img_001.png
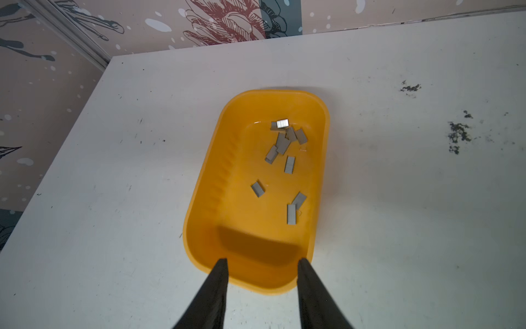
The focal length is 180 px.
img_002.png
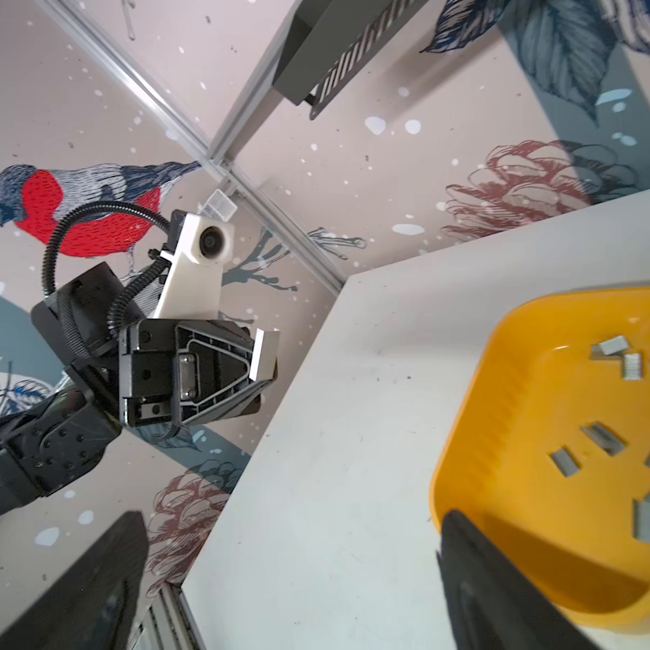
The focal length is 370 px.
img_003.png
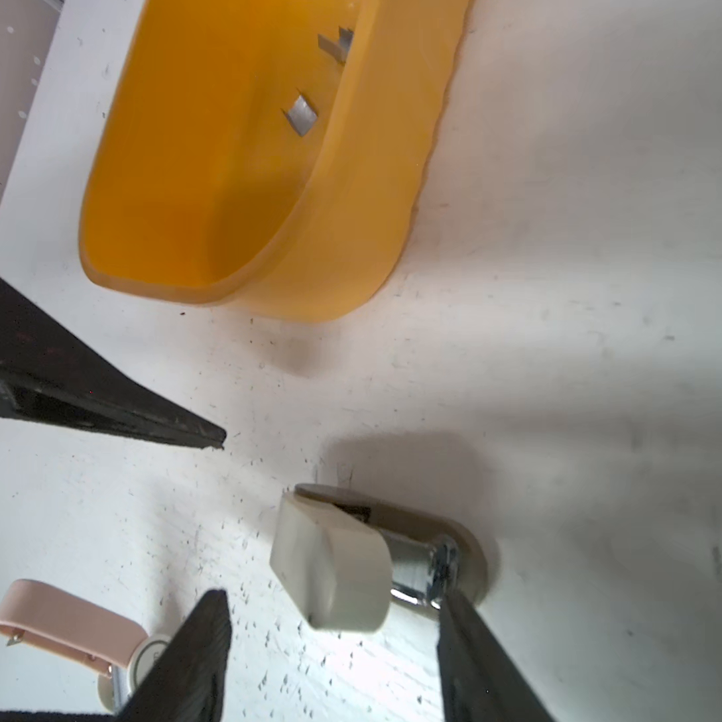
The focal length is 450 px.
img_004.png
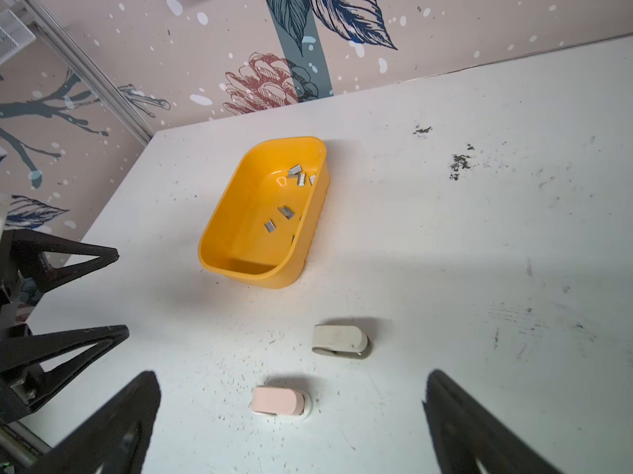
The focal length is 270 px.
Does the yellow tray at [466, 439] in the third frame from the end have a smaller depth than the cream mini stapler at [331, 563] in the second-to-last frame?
nope
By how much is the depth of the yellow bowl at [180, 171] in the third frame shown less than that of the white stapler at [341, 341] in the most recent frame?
4.2 centimetres
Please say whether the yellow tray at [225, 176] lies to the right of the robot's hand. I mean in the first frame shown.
nope
